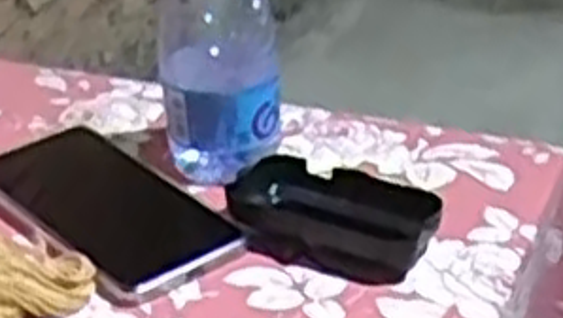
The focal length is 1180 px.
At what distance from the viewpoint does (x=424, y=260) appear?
0.600 metres

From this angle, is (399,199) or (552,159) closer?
(399,199)

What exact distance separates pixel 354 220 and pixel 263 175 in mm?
60

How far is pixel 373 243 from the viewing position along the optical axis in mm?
595

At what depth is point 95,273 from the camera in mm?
590

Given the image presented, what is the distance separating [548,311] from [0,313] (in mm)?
346

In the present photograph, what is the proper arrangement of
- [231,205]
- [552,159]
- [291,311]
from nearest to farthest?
[291,311], [231,205], [552,159]

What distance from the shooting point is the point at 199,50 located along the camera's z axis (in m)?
0.668

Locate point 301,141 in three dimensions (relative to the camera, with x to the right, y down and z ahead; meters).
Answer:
(0.012, -0.011, 0.715)

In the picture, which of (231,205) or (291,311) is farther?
(231,205)

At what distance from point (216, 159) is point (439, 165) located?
0.130 meters

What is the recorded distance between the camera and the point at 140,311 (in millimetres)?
576

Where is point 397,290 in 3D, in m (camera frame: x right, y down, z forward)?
(0.057, 0.065, 0.580)

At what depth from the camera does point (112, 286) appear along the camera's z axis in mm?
587

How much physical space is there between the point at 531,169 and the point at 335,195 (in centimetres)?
12.5

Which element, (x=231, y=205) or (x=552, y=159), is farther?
(x=552, y=159)

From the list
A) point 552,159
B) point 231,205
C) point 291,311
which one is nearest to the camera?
point 291,311

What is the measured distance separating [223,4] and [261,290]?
159 mm

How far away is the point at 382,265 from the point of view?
1.930 feet

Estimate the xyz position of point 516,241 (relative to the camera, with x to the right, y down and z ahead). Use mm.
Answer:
(124, 43, 619)

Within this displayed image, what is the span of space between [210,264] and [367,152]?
14.7 cm

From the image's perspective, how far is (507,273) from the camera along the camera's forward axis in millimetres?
589

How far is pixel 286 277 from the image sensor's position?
0.596 metres
